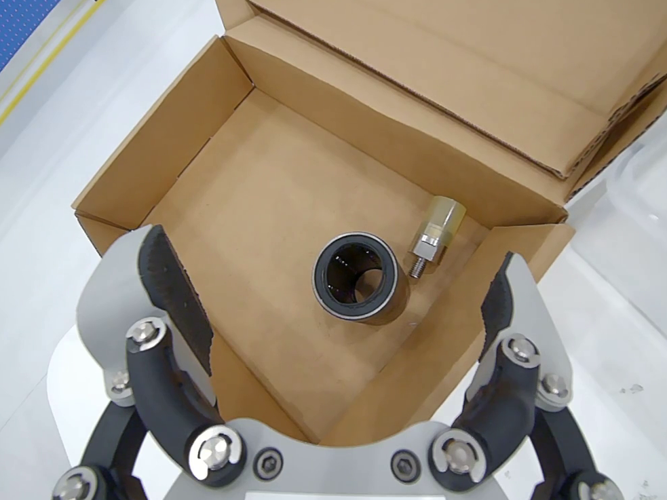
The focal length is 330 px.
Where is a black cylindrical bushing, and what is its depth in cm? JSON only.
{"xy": [355, 279], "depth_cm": 24.0}
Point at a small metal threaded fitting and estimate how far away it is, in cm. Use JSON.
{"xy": [433, 236], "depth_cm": 22.3}
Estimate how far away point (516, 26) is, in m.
0.220
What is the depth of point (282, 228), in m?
0.283
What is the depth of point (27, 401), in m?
1.206
